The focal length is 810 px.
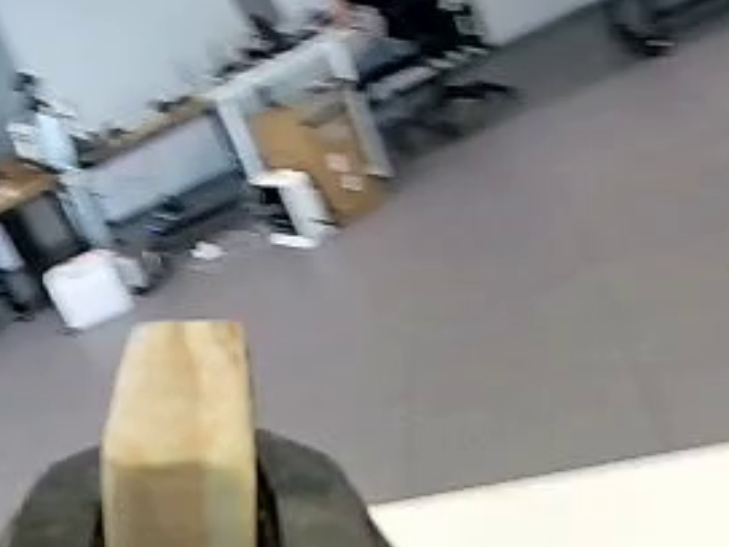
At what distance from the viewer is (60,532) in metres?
0.068

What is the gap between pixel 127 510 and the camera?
0.215 ft

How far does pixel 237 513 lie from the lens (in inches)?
2.66

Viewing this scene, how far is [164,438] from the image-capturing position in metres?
0.068

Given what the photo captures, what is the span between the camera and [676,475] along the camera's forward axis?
0.401m
